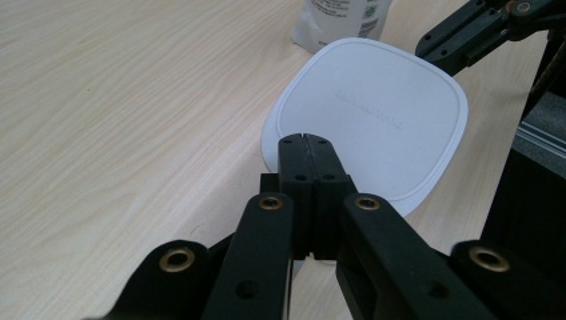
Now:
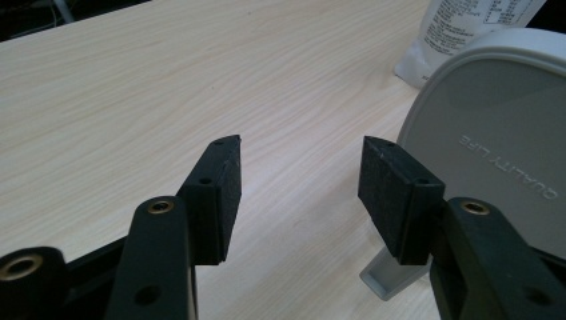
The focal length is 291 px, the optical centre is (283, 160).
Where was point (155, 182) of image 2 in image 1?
[24, 216]
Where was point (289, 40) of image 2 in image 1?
[176, 19]
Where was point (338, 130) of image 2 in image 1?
[235, 115]
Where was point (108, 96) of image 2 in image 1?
out of view
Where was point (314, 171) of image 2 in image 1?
[211, 166]
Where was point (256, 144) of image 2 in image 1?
[145, 148]
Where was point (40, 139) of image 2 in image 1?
out of view
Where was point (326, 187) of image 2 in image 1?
[225, 182]
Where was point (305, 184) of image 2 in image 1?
[201, 183]
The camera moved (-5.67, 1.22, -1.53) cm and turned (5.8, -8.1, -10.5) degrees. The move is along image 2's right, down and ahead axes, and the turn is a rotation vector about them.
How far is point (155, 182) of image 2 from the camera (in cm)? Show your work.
Same point in image 1: (24, 216)
Lens distortion: small
Without the rotation = (24, 216) rotated by (-5.8, 8.1, 10.5) degrees = (79, 199)
Shift in x = 79 - 155 = -76 px
Pixels from centre = 79 - 283 = -204 px
Depth = (focal length × move right - pixels from centre × move ahead) / shift = (291 × (-5.67) - (-204) × (-1.53)) / (-76) = (-1649.97 - 312.12) / (-76) = -1962.09 / (-76) = 25.8 cm
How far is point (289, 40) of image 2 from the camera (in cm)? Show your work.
Same point in image 1: (176, 19)
Lens distortion: small
Without the rotation = (176, 19) rotated by (-5.8, 8.1, 10.5) degrees = (246, 46)
Shift in x = 246 - 289 = -43 px
Pixels from centre = 246 - 283 = -37 px
Depth = (focal length × move right - pixels from centre × move ahead) / shift = (291 × (-5.67) - (-37) × (-1.53)) / (-43) = (-1649.97 - 56.61) / (-43) = -1706.58 / (-43) = 39.7 cm
